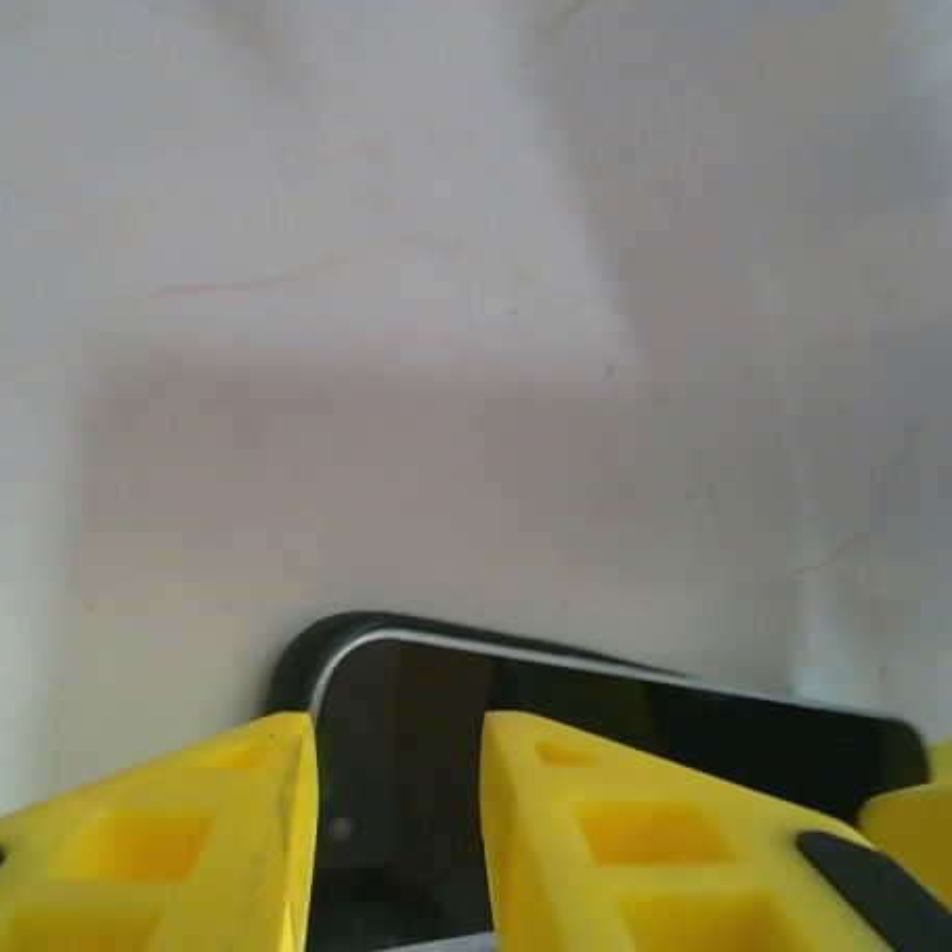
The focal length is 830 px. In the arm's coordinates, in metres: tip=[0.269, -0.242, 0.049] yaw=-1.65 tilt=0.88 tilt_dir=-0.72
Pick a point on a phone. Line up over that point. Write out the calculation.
Phone: pixel (395, 690)
Spot straight below the gripper: (256, 726)
Offset right in the picture ≈ 0.018 m
Offset up in the picture ≈ 0.005 m
Picture right, in the arm's axes = (cos(yaw), sin(yaw)) = (cos(-1.65), sin(-1.65)) = (-0.079, -0.997)
Picture up, in the arm's axes = (-sin(yaw), cos(yaw)) = (0.997, -0.079)
Move = offset right × picture right + offset up × picture up = 0.018 × (-0.079, -0.997) + 0.005 × (0.997, -0.079) = (0.004, -0.018) m
Goal = tip + move = (0.269, -0.242) + (0.004, -0.018) = (0.273, -0.260) m
Distance to move = √(0.004² + (-0.018)²) = 0.018 m
Already lined up (within 0.02 m)? 0.018 < 0.02, so yes
